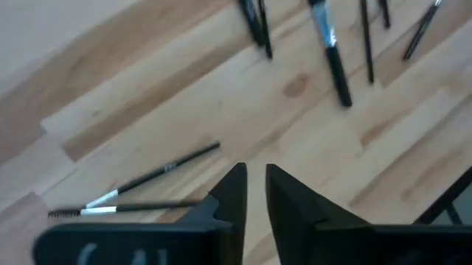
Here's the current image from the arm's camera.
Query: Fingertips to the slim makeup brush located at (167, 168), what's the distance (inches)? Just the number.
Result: 5.9
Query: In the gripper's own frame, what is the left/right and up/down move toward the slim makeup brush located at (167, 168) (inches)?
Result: left: 3.1; down: 2.2
